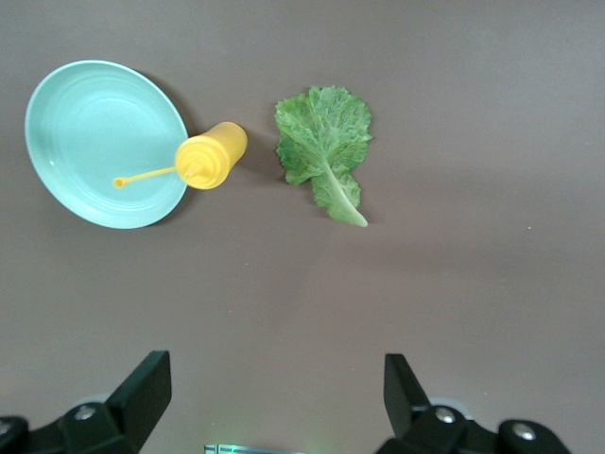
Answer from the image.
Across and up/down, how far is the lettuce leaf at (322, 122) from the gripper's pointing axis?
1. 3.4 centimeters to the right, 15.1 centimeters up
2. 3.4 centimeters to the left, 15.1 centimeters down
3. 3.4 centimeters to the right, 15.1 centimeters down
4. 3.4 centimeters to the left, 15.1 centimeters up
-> 1
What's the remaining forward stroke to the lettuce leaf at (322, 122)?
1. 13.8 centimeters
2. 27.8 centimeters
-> 2
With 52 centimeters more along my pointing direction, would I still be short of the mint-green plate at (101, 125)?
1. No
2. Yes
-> 1
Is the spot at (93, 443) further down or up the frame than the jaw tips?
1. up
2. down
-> 2
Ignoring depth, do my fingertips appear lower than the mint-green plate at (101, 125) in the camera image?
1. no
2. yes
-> 2
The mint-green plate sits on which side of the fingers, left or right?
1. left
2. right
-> 1
